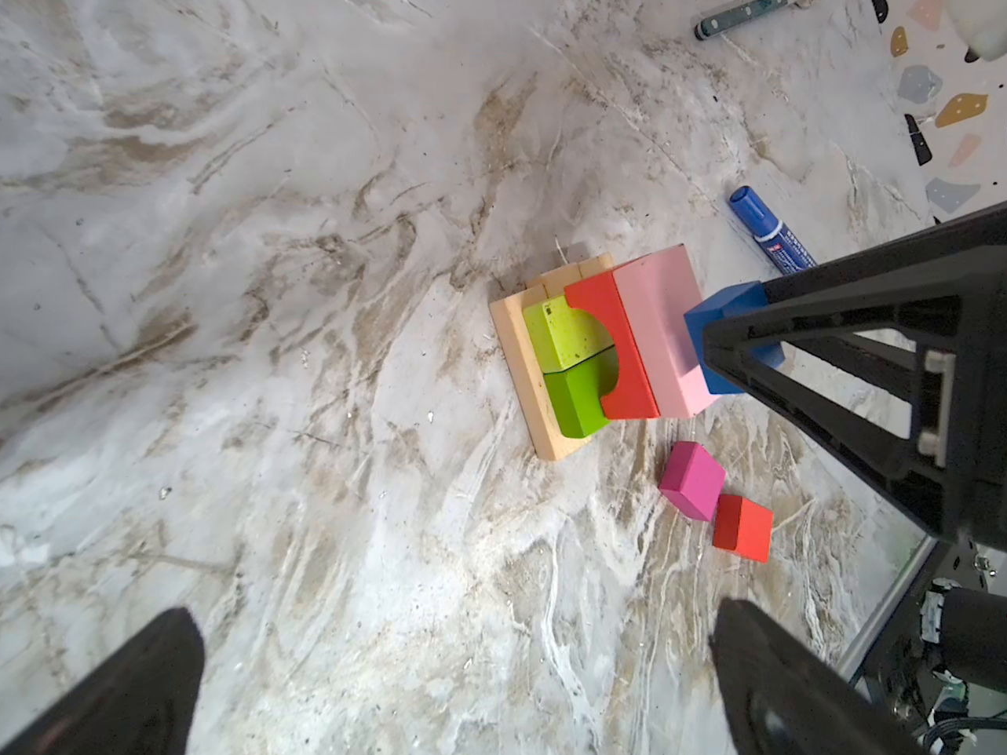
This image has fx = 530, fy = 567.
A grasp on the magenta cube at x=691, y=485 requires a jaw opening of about 3.4cm.
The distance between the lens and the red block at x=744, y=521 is 30.8cm.
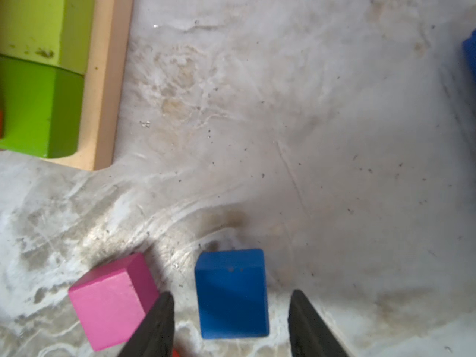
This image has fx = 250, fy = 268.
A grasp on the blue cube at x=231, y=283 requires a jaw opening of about 2.8cm.
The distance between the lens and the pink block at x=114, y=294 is 10.7cm.
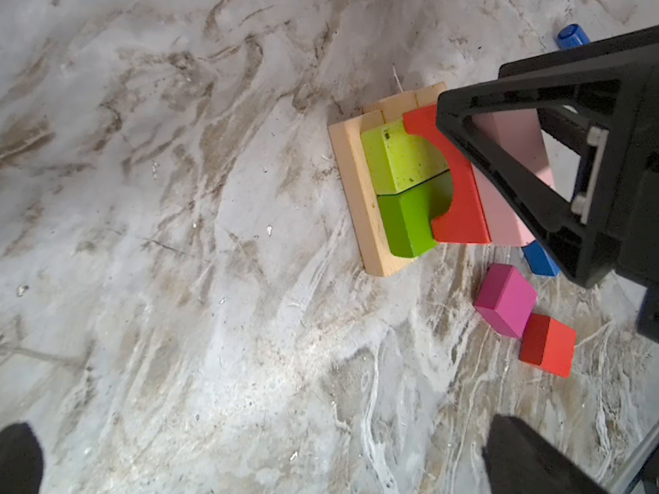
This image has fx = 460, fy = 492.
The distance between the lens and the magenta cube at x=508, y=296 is 27.3cm.
